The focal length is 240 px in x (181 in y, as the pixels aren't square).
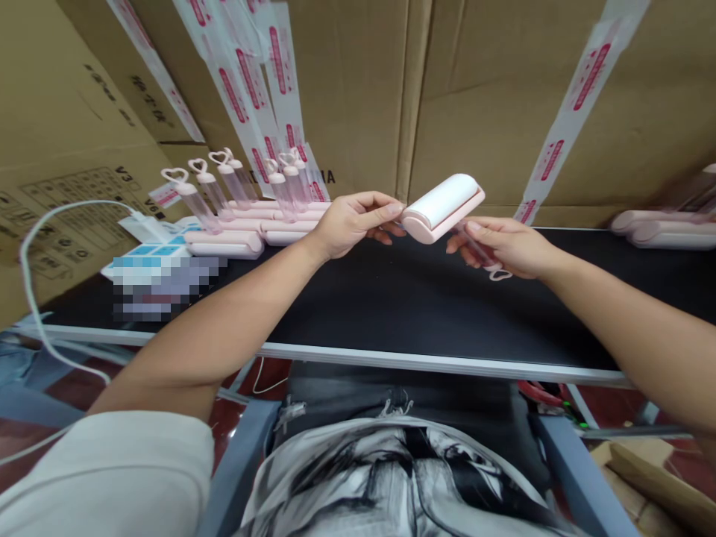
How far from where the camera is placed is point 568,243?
54.5cm

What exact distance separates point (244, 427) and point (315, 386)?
123 mm

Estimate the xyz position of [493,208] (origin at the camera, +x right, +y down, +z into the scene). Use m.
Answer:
(0.288, -0.169, 0.488)

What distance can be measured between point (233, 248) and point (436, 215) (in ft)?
1.09

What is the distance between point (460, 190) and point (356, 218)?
0.13 m

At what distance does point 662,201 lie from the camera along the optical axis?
0.42 meters

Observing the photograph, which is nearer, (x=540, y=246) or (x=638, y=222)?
(x=540, y=246)

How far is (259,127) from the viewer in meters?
0.41

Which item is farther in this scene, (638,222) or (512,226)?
(638,222)

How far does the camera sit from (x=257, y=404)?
1.378 ft

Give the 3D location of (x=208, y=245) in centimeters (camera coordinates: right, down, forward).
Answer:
(-25.4, -5.4, 41.4)

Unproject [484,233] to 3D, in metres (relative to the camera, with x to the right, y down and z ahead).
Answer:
(0.145, -0.052, 0.264)

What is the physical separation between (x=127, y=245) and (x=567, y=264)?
26.48 inches

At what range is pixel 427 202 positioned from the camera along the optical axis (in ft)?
0.84

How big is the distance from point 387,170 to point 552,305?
405mm

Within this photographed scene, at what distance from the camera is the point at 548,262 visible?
245 mm

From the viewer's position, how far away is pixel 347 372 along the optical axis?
1.519 feet

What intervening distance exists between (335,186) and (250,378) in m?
0.99

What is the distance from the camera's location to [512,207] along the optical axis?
478 mm

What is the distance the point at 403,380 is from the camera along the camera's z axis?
0.45m
